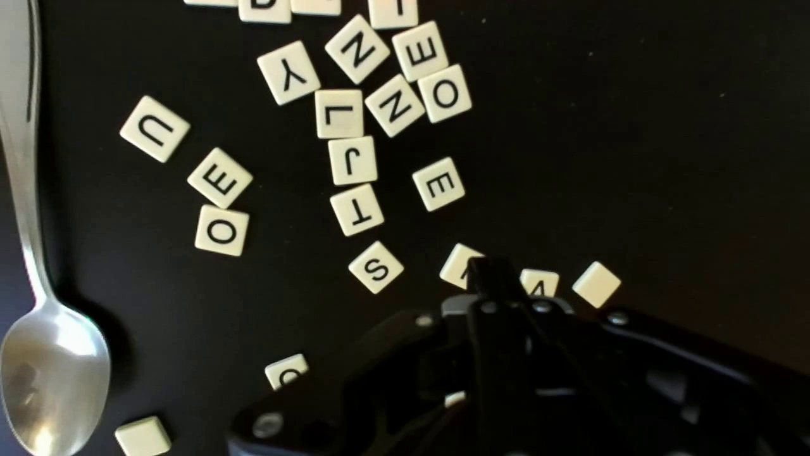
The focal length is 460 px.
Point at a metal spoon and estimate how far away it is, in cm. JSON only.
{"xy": [54, 373], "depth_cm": 19.5}
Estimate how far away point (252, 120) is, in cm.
18.6
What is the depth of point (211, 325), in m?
0.208
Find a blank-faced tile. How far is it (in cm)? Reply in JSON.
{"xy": [597, 284], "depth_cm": 23.6}
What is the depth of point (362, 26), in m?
0.181
